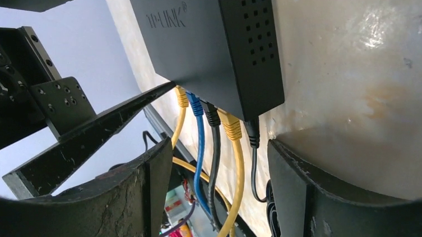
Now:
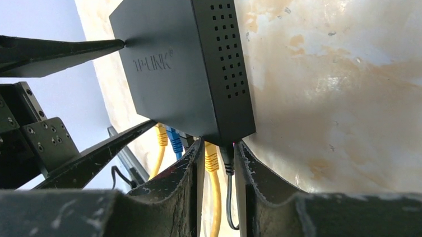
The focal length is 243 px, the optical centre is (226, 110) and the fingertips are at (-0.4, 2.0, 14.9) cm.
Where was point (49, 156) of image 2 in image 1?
[61, 118]
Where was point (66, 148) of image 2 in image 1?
[82, 110]
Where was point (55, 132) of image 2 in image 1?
[69, 93]
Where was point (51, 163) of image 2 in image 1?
[63, 126]
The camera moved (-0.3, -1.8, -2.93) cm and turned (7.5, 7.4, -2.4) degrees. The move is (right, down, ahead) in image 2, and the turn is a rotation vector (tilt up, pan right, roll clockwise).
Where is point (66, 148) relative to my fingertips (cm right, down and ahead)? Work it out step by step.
Same point in image 1: (82, 110)
Lens distortion: small
With the camera's turn undone = (82, 110) rotated by (-7.5, -7.4, 2.4) degrees = (34, 136)
Shift in x = 34 - 66 = -32 px
Pixels from centre = 34 - 226 = -192 px
Depth = (focal length * move right - pixels from centre * move ahead) / shift = (243 * (-0.3) - (-192) * (-2.93)) / (-32) = (-72.9 - 562.56) / (-32) = -635.46 / (-32) = 19.9 cm
Right of the camera = (x - centre x) * depth / focal length = (66 - 226) * 19.9 / 243 = -13.1 cm
Down from the camera = (y - centre y) * depth / focal length = (148 - 110) * 19.9 / 243 = 3.1 cm
Offset = (right, down, depth) - fingertips = (-13.1, 3.1, 19.9) - (-0.4, 2.0, 14.9) = (-12.7, 1.1, 5.0) cm
If I closed now, would that point be between the fingertips? no
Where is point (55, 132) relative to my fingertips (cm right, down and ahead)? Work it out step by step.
Same point in image 1: (69, 93)
Lens distortion: small
With the camera's turn undone = (69, 93) rotated by (-7.5, -7.4, 2.4) degrees = (21, 117)
Shift in x = 21 - 55 = -34 px
Pixels from centre = 21 - 226 = -205 px
Depth = (focal length * move right - pixels from centre * move ahead) / shift = (243 * (-0.3) - (-205) * (-2.93)) / (-34) = (-72.9 - 600.65) / (-34) = -673.55 / (-34) = 19.8 cm
Right of the camera: about -14.1 cm
Down from the camera: about 1.8 cm
Offset = (right, down, depth) - fingertips = (-14.1, 1.8, 19.8) - (-0.4, 2.0, 14.9) = (-13.7, -0.2, 4.9) cm
If I closed now, would that point be between the fingertips? no
